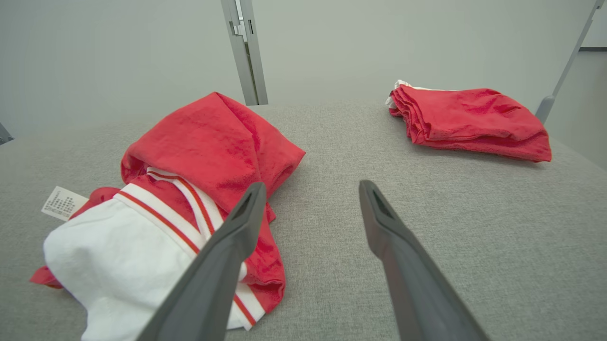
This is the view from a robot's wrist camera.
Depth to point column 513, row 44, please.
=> Approximately 67 centimetres.
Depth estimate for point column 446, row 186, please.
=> Approximately 24 centimetres.
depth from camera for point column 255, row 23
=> Approximately 65 centimetres.
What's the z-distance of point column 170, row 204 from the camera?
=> Approximately 19 centimetres.
